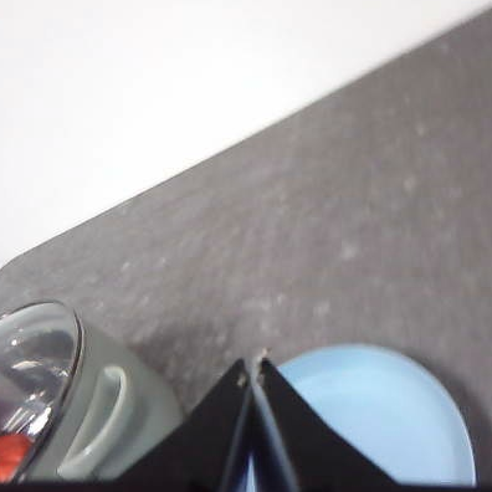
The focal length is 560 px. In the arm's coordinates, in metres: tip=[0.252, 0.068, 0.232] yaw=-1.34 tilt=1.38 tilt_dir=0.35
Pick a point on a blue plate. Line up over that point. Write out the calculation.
Blue plate: at (379, 398)
Where the gripper would land: below the image
Error right in the image ~ -0.020 m
Error up in the image ~ 0.167 m
Image right, in the arm's axes = (cos(yaw), sin(yaw)) = (cos(-1.34), sin(-1.34)) = (0.229, -0.973)
Image up, in the arm's axes = (-sin(yaw), cos(yaw)) = (0.973, 0.229)
Move = error right * image right + error up * image up = -0.020 * (0.229, -0.973) + 0.167 * (0.973, 0.229) = (0.158, 0.058) m
Target = tip + move = (0.252, 0.068) + (0.158, 0.058) = (0.410, 0.126) m
Distance to move = sqrt(0.158**2 + 0.058**2) = 0.168 m
Lined up before moving (within 0.02 m)? 0.168 >= 0.02, so no
